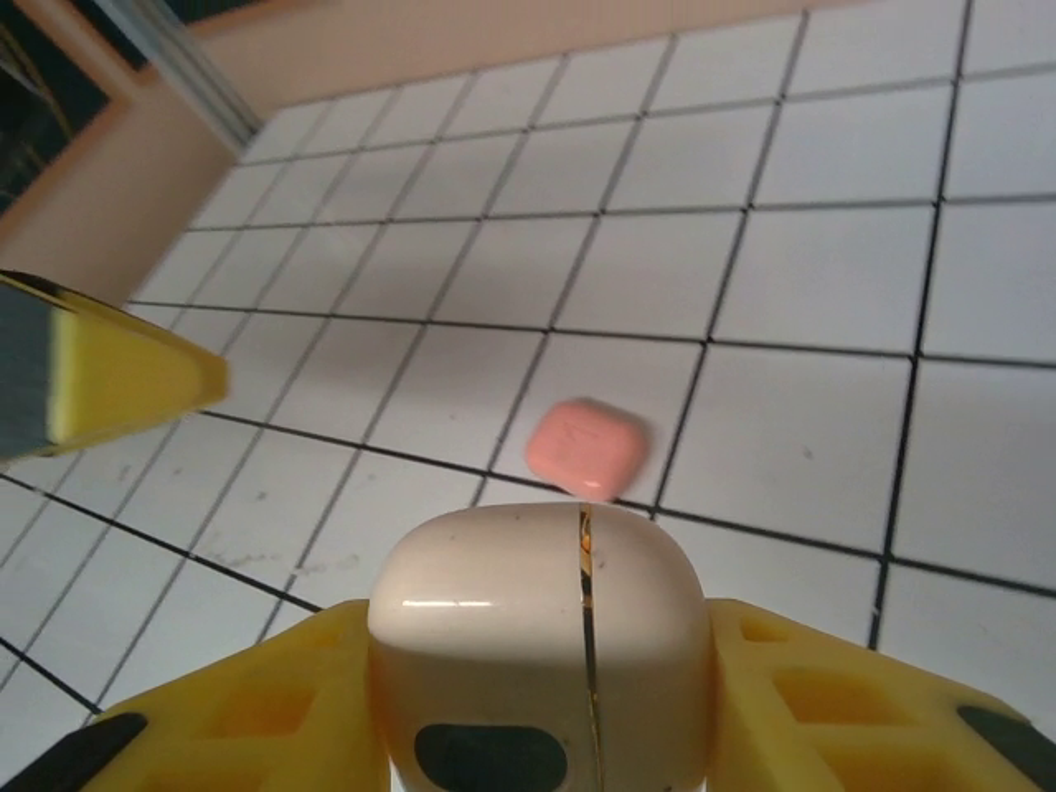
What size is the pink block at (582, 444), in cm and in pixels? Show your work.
Real span: about 5.8 cm
Edge pixels: (540, 422), (636, 473)
Span in the image = sqrt((636 - 540)^2 + (473 - 422)^2) = 109 px
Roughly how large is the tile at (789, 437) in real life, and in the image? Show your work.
Real span: about 9.4 cm
Edge pixels: (688, 419), (894, 456)
Span in the image = sqrt((894 - 688)^2 + (456 - 419)^2) = 209 px
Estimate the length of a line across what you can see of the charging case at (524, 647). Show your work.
Real span: about 3.9 cm
Edge pixels: (372, 647), (708, 647)
Span in the image = 708 - 372 = 336 px
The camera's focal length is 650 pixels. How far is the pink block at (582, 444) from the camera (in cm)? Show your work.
Depth = focal length * real span / span in the image = 650 * 5.8 / 109 = 34.6 cm
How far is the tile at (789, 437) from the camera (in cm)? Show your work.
Depth = focal length * real span / span in the image = 650 * 9.4 / 209 = 29.2 cm
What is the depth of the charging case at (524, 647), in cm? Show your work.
Depth = focal length * real span / span in the image = 650 * 3.9 / 336 = 7.5 cm
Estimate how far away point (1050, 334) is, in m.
0.28
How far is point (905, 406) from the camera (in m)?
0.29
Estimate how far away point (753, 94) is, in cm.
44.6
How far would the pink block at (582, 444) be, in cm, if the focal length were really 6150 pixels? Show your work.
Depth = focal length * real span / span in the image = 6150 * 5.8 / 109 = 327.2 cm
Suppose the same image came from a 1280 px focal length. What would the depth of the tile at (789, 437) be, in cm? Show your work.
Depth = focal length * real span / span in the image = 1280 * 9.4 / 209 = 57.6 cm
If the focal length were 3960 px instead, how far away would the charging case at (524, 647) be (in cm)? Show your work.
Depth = focal length * real span / span in the image = 3960 * 3.9 / 336 = 46.0 cm
